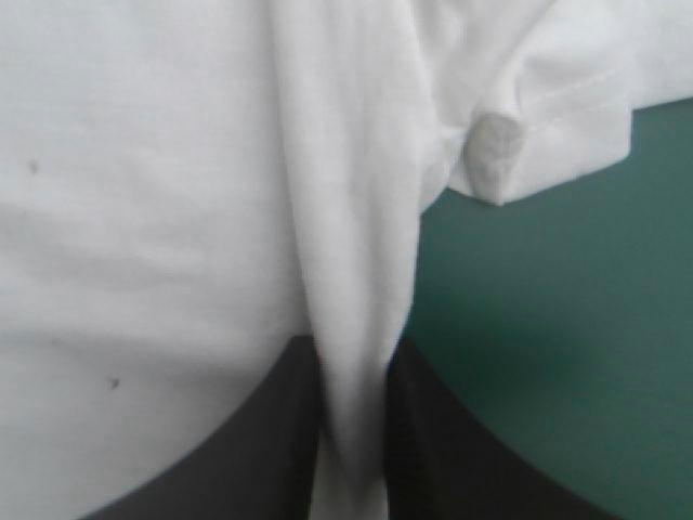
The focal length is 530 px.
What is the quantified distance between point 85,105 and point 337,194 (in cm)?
5.8

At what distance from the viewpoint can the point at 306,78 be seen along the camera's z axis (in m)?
0.108

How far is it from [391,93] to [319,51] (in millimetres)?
17

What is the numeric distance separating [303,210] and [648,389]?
0.086 metres

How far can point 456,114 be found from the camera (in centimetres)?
11.0

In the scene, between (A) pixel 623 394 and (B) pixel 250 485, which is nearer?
(B) pixel 250 485

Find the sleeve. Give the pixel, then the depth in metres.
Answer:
(541, 120), 0.111 metres

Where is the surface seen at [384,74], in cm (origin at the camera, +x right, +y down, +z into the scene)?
(0.8, -3.3, 10.9)

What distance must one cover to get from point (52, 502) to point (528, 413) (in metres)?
0.112

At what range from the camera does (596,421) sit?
0.121 m

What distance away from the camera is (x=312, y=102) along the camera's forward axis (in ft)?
0.357

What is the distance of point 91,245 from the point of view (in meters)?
0.119

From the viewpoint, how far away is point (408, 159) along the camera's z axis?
0.109 metres

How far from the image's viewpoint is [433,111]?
0.109m

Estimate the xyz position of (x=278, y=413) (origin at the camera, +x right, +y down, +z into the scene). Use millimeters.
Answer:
(-11, 28, 86)

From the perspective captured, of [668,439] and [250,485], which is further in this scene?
[668,439]

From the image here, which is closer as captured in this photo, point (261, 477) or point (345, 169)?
point (261, 477)

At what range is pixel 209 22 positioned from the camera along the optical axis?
112 millimetres
